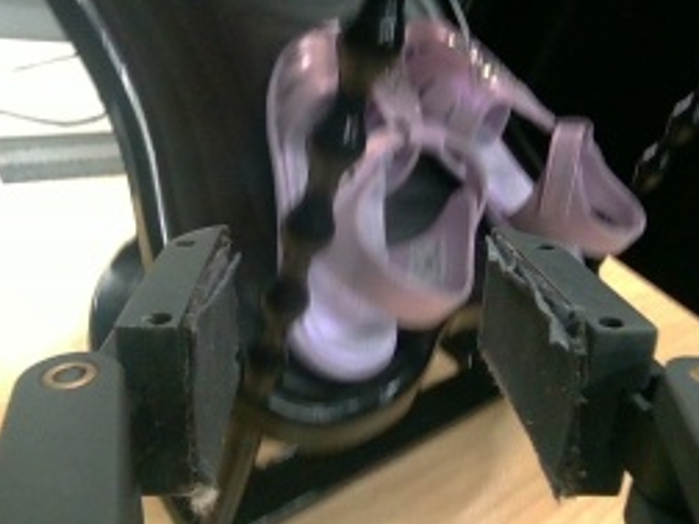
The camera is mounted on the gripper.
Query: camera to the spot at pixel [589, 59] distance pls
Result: The spot at pixel [589, 59] sits about 141.9 centimeters away.
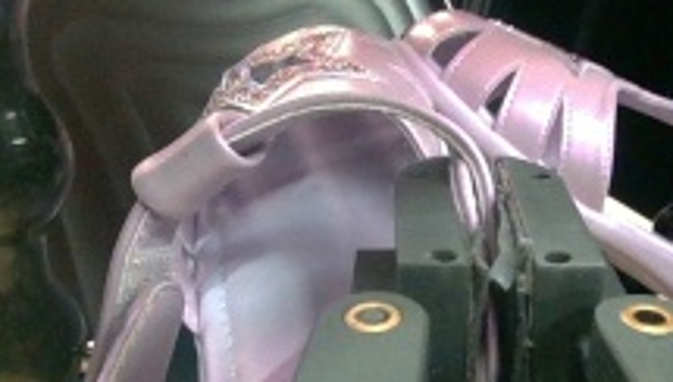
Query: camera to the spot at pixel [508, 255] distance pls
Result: The spot at pixel [508, 255] sits about 9.6 centimeters away.
